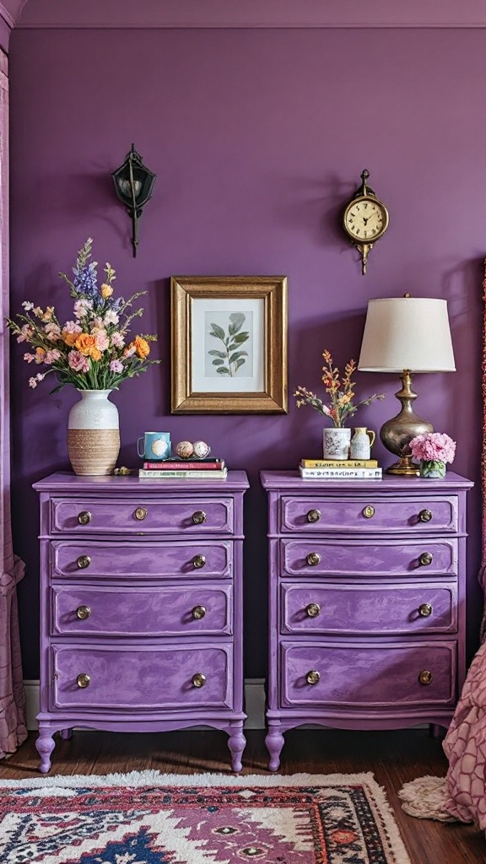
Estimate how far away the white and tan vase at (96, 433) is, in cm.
313.3
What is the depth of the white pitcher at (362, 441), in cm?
316.8
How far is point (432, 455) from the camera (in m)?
3.045
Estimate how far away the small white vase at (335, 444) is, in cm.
316.4
